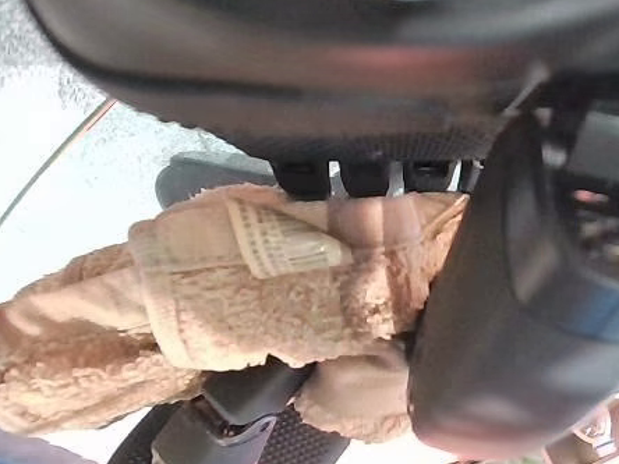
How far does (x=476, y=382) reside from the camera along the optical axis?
0.247ft

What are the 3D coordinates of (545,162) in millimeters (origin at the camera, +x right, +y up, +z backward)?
(34, 10, -57)

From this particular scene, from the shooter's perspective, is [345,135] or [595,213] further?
[345,135]

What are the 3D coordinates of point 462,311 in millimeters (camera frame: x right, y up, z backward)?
(29, -15, -76)

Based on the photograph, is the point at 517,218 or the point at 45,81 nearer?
the point at 517,218

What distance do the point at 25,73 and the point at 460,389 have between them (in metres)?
0.705

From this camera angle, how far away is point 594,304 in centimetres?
5.4

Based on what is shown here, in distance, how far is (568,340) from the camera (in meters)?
0.059

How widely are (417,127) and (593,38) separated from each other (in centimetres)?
2.8

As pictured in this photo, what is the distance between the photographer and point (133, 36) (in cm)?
6.3

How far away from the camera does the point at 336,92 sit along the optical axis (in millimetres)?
65

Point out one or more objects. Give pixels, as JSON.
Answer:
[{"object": "small sewn label", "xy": [282, 245]}]

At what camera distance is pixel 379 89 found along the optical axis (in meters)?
0.063

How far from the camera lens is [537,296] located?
60 mm

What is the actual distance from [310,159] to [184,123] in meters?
0.027

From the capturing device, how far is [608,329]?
0.055 metres

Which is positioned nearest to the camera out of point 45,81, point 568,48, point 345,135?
point 568,48
